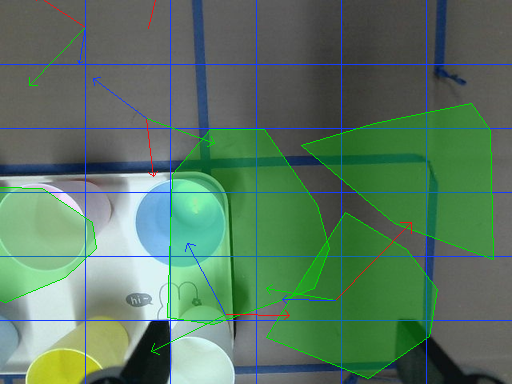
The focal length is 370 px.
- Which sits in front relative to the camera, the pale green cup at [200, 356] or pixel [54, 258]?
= pixel [54, 258]
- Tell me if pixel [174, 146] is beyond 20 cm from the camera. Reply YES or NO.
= YES.
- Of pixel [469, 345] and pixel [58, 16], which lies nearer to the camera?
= pixel [58, 16]
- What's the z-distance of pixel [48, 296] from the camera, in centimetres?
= 40.4
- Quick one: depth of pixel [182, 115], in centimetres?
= 37.6
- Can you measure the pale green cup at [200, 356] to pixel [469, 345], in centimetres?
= 30.7
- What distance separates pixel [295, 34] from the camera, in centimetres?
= 36.4
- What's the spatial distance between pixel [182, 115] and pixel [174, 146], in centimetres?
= 3.2
